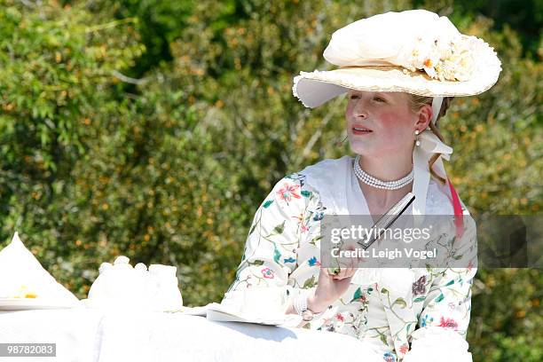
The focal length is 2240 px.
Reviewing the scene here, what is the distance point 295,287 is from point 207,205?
5.94 metres

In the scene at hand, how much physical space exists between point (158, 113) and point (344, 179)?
5.95 meters

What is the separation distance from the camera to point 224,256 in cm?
1338

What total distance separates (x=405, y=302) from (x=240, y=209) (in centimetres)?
705

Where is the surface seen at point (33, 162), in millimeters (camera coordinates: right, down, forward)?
(-1317, -101, 12398)

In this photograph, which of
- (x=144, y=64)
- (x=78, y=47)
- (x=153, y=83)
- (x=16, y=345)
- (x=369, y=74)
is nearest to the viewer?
(x=16, y=345)

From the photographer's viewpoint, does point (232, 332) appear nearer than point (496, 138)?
Yes

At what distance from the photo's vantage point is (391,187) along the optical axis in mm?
7465

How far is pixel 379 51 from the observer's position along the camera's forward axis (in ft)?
23.8

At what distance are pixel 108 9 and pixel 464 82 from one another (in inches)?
353

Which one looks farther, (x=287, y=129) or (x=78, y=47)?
(x=287, y=129)

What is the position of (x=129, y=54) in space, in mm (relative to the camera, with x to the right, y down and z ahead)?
(-795, -710, 12594)

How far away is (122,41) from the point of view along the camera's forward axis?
1432cm

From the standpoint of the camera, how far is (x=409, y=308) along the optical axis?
7121 mm

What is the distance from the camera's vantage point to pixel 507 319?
16797 millimetres

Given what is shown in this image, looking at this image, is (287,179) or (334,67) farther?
(334,67)

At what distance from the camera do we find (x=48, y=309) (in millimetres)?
5680

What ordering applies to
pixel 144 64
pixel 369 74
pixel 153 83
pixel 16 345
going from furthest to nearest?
pixel 144 64, pixel 153 83, pixel 369 74, pixel 16 345

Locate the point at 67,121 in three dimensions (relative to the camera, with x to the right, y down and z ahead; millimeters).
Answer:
(-1073, -316, 11820)

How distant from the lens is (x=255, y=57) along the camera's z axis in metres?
15.9

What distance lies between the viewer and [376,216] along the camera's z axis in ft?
24.3

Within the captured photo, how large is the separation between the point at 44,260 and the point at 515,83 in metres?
6.65

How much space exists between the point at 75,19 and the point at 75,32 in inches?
30.3
